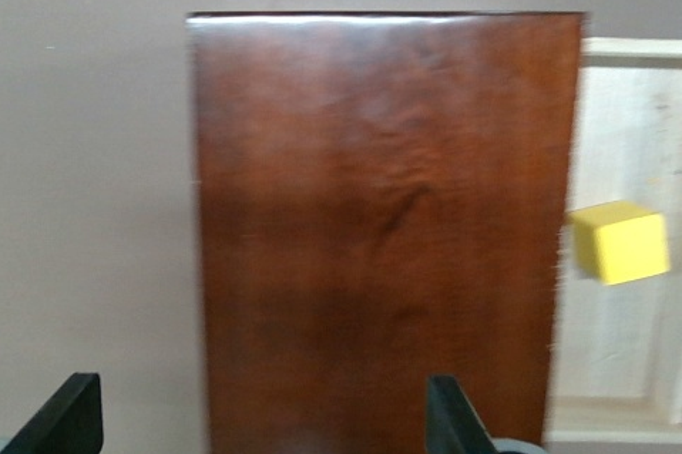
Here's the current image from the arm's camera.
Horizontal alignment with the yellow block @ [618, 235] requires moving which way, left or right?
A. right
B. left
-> A.
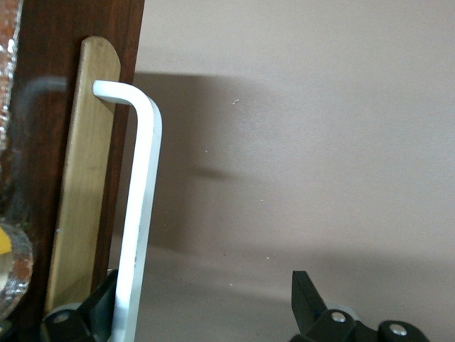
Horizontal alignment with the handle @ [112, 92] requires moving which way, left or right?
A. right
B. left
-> B.
